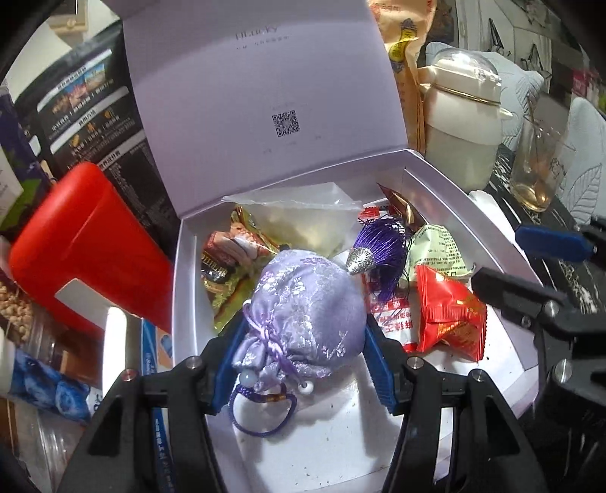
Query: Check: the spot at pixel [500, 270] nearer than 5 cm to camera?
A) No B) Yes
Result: A
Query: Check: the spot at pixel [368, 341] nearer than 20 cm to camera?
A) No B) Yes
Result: B
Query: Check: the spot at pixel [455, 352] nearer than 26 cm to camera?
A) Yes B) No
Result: A
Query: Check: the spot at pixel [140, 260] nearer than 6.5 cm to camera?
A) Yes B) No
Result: B
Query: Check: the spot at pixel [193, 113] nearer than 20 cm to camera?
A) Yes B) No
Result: A
